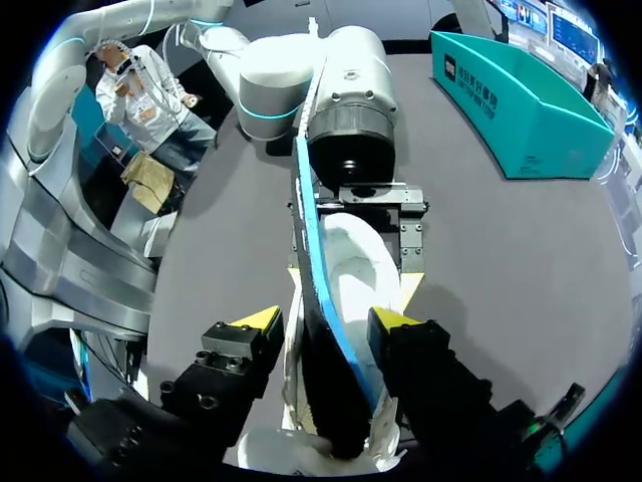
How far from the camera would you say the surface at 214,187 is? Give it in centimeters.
It's 38.0 centimeters away.

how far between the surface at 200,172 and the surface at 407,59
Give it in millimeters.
They're about 711 millimeters apart.

